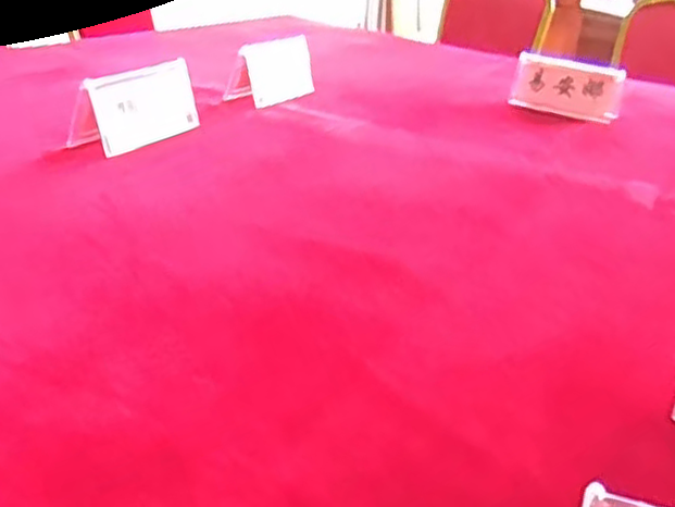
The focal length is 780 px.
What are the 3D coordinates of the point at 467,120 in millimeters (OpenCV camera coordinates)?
(261, -267, 1550)

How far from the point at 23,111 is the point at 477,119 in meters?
0.84

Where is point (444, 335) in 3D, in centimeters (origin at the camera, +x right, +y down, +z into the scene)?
(9.8, 7.6, 71.4)

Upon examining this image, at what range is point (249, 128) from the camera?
125.3 cm

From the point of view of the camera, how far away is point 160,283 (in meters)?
0.74

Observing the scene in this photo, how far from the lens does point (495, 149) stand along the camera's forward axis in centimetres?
137.4

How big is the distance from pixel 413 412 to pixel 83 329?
11.15 inches

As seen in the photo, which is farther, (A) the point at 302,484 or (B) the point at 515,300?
(B) the point at 515,300

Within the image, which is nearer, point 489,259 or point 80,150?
point 489,259

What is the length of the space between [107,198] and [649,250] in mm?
658

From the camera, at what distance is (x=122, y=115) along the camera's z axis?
108.1cm

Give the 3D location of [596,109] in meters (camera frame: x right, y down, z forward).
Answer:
(0.553, -0.308, 1.643)

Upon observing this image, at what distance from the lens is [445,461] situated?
540 mm

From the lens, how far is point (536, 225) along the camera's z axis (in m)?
1.00

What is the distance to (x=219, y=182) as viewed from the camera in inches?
40.40

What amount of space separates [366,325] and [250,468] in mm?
227

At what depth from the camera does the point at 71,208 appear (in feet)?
3.01

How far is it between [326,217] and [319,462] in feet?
1.53

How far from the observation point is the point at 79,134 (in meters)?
1.09

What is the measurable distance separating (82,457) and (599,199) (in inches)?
32.75

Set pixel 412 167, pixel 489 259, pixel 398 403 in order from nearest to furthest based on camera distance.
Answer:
1. pixel 398 403
2. pixel 489 259
3. pixel 412 167

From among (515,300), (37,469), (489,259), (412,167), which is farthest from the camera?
(412,167)

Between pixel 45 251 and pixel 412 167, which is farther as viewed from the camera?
pixel 412 167
